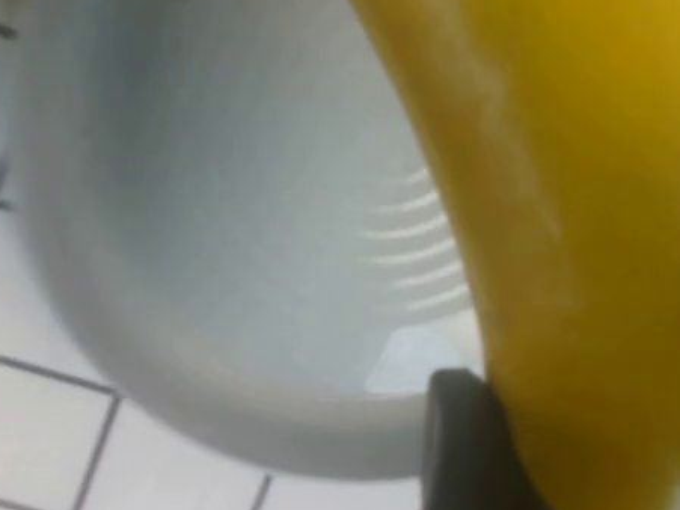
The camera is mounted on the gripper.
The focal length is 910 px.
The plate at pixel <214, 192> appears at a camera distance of 0.232m.
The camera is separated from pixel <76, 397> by 0.243m.
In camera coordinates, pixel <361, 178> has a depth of 0.237m.
